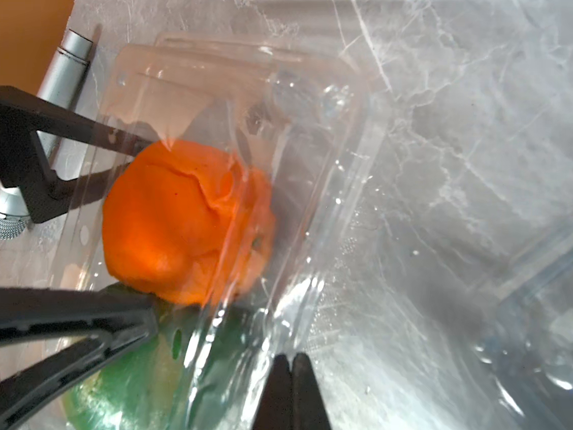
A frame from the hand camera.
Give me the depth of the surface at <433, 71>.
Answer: The surface at <433, 71> sits about 13.1cm away.
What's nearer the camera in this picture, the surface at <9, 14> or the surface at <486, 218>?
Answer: The surface at <486, 218> is the nearer one.
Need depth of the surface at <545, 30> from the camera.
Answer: Estimated at 10.9cm.
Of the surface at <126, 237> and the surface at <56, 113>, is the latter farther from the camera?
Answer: yes
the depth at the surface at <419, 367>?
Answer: Roughly 12.6cm.
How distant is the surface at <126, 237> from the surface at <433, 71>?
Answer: Just about 14.1cm.
